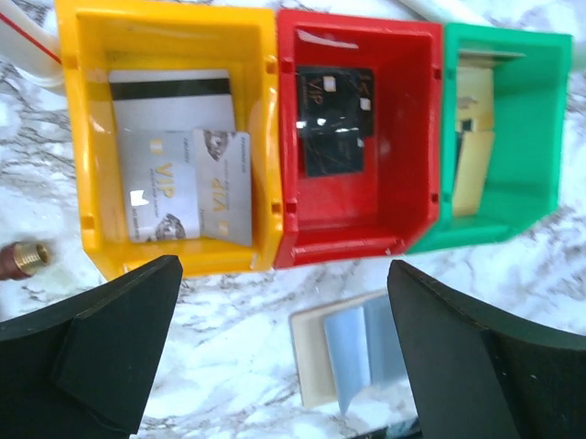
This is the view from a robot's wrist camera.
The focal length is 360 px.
**Question:** Would it be wrong to say the gripper is to the left of the brass fitting in the wrist camera image?
**Answer:** yes

**Question:** If the arm must stay on the far side of the brass fitting from the silver VIP card at 222,151, which side of the brass fitting should it be on, right or left?
**Answer:** left

**Question:** Suppose the photo is turned upside down. Does the silver VIP card at 222,151 end up nearer the top than the brass fitting?
**Answer:** no

